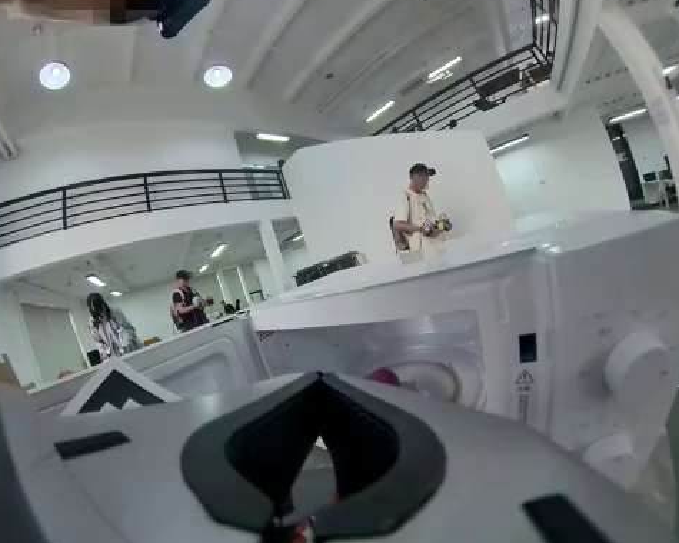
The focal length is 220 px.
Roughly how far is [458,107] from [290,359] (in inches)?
212.27

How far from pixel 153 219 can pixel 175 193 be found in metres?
0.644

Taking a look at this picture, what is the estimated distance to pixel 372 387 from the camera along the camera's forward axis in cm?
9.0

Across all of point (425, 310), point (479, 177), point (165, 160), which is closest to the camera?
point (425, 310)

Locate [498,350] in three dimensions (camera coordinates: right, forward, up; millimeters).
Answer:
(112, 129, -55)

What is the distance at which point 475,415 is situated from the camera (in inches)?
2.48

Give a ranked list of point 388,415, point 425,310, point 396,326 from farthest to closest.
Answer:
point 396,326, point 425,310, point 388,415

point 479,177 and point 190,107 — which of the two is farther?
point 190,107

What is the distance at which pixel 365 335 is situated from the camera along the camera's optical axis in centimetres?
50.8

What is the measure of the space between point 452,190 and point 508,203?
72.0cm

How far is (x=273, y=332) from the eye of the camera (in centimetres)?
32.4

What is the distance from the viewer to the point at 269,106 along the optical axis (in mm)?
4738

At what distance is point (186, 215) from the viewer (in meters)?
3.341

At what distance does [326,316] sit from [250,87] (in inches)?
254.37

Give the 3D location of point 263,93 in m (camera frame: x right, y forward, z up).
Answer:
(-1.899, 4.476, 4.641)

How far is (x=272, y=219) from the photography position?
14.791 feet

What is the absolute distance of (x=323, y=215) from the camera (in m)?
4.066

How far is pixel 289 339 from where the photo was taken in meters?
0.360

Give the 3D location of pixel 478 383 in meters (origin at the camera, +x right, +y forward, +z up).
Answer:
(0.205, 0.268, -0.163)

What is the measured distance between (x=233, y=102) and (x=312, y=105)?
7.490 ft

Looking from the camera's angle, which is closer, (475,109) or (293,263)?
(475,109)

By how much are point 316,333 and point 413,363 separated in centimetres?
19.9

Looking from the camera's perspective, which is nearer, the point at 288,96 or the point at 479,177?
the point at 479,177
